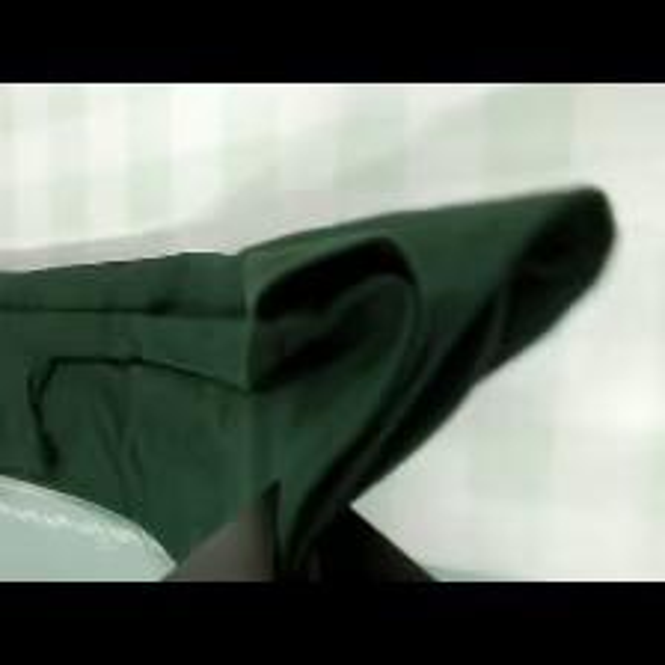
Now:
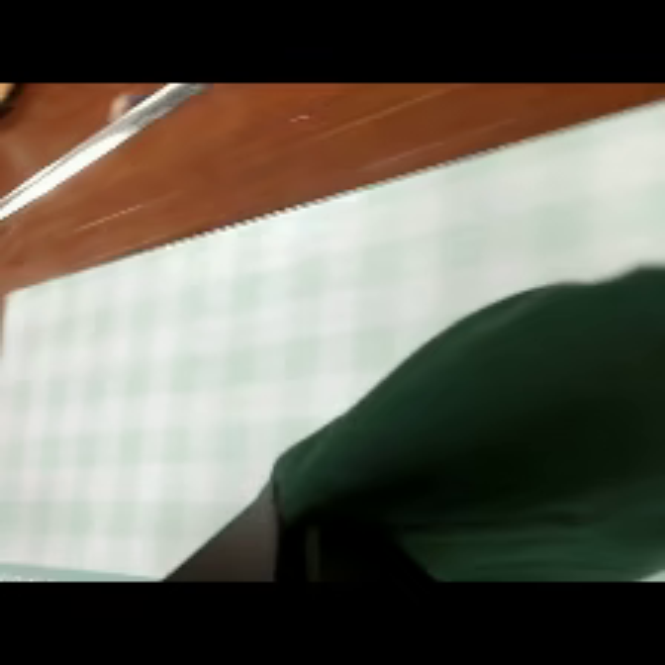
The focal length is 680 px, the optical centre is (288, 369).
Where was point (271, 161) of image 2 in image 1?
out of view
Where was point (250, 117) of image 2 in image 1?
out of view
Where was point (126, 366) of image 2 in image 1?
out of view
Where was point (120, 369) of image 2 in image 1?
out of view
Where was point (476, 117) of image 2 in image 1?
out of view
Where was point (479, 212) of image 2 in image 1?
out of view
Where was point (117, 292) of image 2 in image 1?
out of view
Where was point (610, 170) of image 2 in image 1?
out of view
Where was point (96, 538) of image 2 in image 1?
out of view
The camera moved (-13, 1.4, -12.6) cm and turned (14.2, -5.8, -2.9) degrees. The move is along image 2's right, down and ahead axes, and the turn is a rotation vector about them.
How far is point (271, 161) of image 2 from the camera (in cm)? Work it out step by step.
Match in image 1: out of view, so can't triangulate
Depth by eye ≈ 62.8 cm
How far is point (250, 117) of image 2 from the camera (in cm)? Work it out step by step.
Match in image 1: out of view, so can't triangulate
Depth by eye ≈ 65.0 cm
